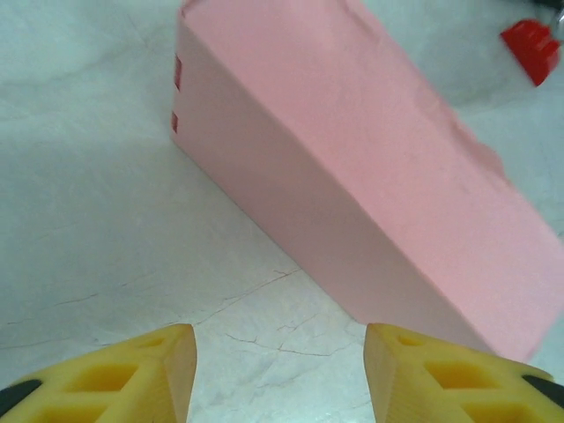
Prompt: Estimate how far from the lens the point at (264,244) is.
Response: Looks like 19.4 cm.

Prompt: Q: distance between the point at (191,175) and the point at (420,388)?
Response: Estimated: 15.4 cm.

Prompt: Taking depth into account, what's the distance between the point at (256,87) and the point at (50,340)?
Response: roughly 13.8 cm

